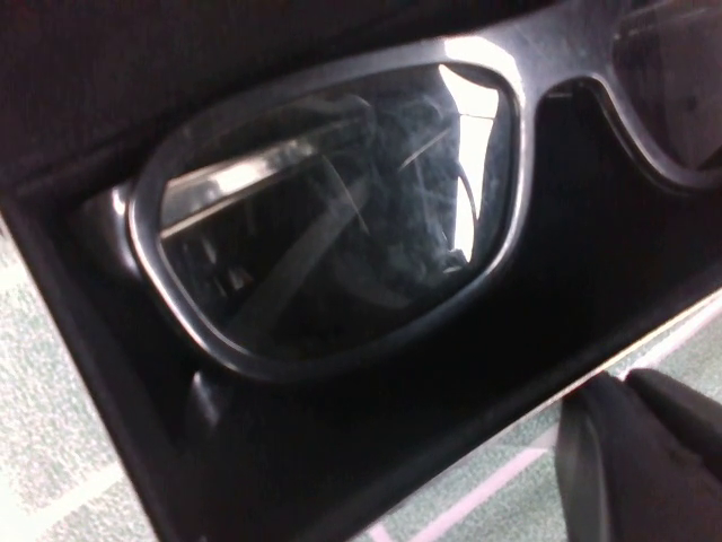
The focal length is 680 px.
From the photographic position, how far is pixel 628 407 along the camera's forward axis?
97mm

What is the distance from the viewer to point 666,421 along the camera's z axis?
0.306 feet

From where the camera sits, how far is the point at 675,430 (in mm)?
91

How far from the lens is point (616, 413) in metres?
0.095

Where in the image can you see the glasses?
(328, 226)

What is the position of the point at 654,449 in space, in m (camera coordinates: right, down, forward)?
(0.037, 0.021, 0.086)

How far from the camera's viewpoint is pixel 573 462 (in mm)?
106

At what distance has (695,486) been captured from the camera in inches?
3.08

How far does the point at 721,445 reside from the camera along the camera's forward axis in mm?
87

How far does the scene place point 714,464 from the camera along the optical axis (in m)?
0.083

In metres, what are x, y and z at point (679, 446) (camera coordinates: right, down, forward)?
(0.041, 0.021, 0.087)
